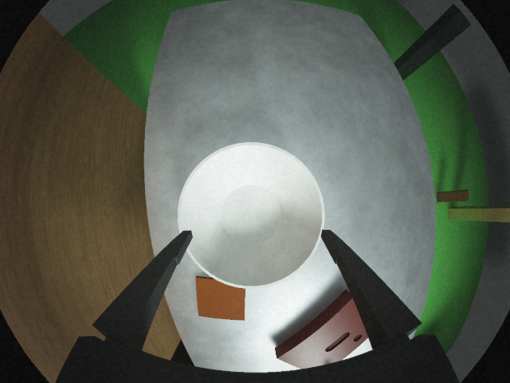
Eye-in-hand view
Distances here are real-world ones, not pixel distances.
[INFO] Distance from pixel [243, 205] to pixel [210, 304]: 158 mm
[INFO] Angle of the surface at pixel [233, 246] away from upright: 45°
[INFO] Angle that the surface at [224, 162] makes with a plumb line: 43°
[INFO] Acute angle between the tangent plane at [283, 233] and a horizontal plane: 45°
